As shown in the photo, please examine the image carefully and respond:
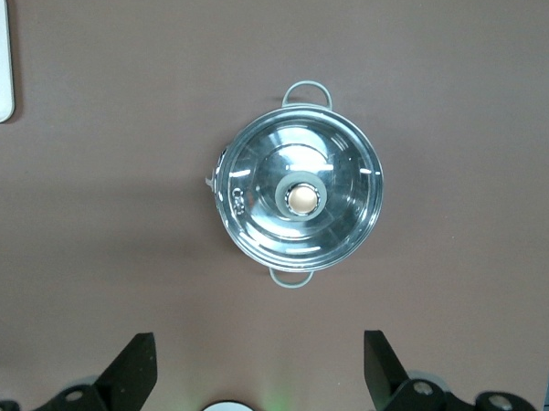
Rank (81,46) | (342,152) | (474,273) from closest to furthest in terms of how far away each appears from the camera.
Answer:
1. (342,152)
2. (81,46)
3. (474,273)

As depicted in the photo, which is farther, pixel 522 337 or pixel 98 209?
pixel 522 337

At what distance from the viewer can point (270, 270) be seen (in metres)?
0.64

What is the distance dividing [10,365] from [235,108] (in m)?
0.68

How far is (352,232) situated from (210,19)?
1.373ft

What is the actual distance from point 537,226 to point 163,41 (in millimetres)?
763

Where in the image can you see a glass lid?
[301, 197]

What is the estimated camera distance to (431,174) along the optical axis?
2.102 ft

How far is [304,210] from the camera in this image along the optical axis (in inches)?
18.44

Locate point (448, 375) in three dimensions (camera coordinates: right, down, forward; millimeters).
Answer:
(367, 359, 725)

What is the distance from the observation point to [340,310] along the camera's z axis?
0.69 metres

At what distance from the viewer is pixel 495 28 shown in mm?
592

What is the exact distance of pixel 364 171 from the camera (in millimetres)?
537

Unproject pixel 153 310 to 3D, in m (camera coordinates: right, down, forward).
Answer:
(-0.234, 0.203, 0.689)

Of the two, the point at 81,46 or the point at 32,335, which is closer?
the point at 81,46

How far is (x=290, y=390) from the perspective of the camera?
0.73 m

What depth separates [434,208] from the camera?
65.3cm

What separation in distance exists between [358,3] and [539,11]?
30.9 centimetres
